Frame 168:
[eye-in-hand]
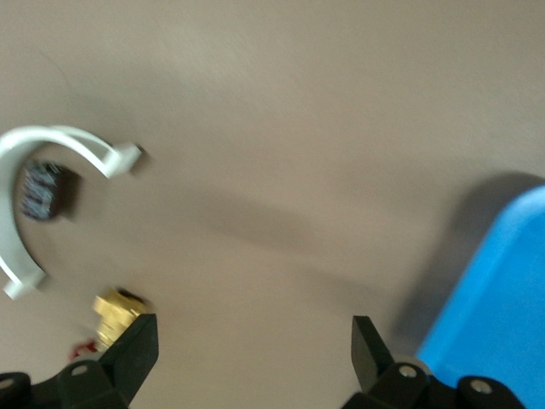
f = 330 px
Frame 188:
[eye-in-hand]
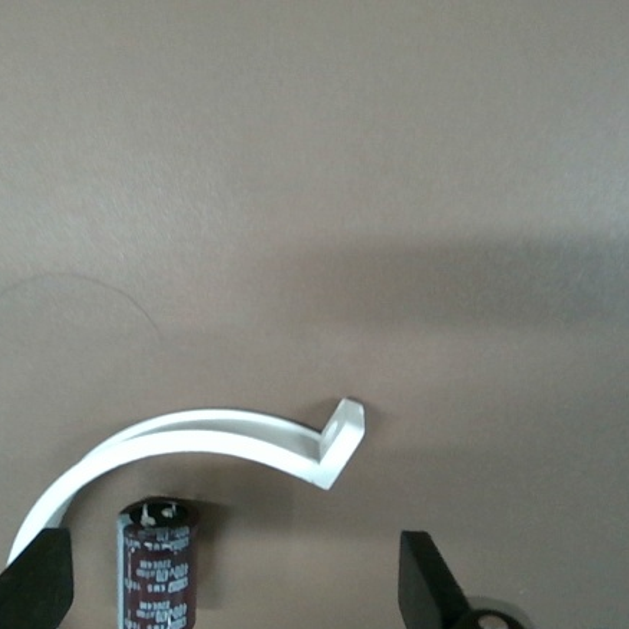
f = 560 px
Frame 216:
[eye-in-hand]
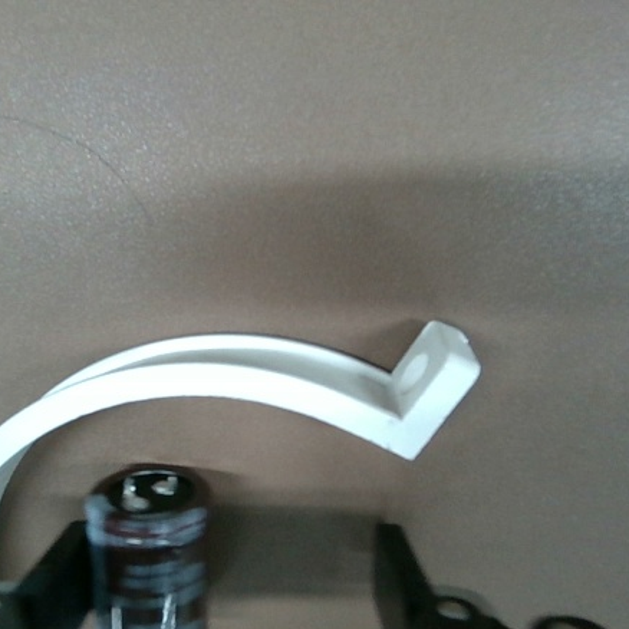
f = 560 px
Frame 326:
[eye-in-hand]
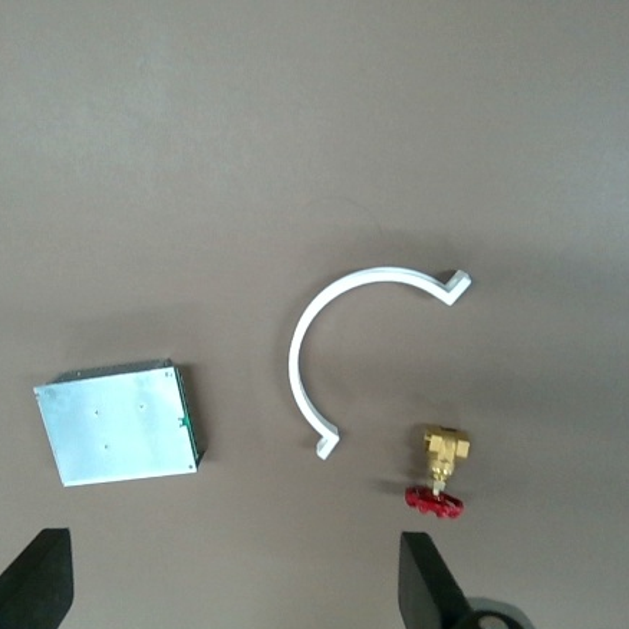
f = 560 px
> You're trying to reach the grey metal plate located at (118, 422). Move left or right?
left
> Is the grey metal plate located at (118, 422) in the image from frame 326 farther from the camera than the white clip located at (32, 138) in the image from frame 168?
yes
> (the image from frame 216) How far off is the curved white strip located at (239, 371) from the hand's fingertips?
approximately 7.5 cm
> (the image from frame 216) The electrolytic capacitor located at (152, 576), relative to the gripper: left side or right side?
left
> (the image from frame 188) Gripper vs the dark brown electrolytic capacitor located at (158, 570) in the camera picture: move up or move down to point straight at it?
down
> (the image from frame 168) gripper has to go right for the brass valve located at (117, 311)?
no
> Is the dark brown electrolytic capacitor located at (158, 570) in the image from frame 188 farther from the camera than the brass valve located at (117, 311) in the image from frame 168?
no
